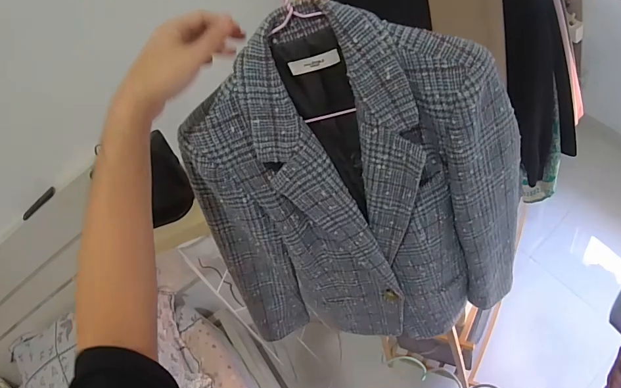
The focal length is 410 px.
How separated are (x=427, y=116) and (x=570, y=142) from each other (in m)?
0.790

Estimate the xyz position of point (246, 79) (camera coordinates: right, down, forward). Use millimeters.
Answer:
(-66, -121, 411)

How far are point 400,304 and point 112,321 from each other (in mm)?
549

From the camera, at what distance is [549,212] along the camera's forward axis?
6.015 feet

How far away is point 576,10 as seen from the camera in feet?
4.695

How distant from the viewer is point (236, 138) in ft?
1.527

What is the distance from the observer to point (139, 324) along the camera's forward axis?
12.93 inches

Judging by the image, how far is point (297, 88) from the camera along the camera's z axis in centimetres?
44.0

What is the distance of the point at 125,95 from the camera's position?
0.359 metres

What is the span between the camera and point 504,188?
21.37 inches

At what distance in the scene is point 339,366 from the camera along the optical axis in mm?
1546

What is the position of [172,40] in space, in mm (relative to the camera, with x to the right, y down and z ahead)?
(-140, -160, 378)

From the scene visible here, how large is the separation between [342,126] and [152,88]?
0.749 ft

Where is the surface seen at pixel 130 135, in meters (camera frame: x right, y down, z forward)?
(-0.171, -0.057, 0.357)

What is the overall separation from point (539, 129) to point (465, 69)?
2.267 feet

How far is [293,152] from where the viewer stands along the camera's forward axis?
1.551 feet
